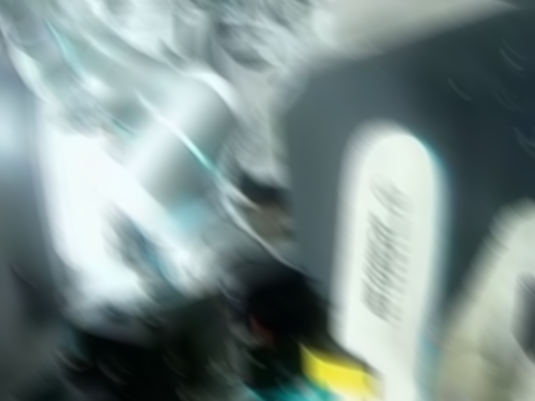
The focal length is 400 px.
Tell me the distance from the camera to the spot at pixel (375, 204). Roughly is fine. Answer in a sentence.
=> The distance from the camera to the spot at pixel (375, 204) is 185mm.
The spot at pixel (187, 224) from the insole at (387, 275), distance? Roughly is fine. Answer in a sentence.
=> From the spot at pixel (187, 224) to the insole at (387, 275) it is 268mm.
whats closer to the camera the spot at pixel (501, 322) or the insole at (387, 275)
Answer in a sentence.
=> Of the insole at (387, 275) and the spot at pixel (501, 322), the one nearer the lens is the insole at (387, 275).
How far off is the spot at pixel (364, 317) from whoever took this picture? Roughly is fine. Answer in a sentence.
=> Measured from the camera, the spot at pixel (364, 317) is 204mm away.
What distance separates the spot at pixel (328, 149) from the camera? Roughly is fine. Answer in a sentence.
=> Judging by eye, the spot at pixel (328, 149) is 599mm from the camera.
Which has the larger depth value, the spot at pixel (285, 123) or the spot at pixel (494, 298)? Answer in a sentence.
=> Comparing how far the spot at pixel (285, 123) and the spot at pixel (494, 298) are from the camera, the farther is the spot at pixel (285, 123).
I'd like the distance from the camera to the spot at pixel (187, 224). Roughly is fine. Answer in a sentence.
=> Seen from the camera, the spot at pixel (187, 224) lies at a depth of 411mm.
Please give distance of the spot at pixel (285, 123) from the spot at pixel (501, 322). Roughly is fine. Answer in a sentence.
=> From the spot at pixel (285, 123) to the spot at pixel (501, 322) it is 556mm.
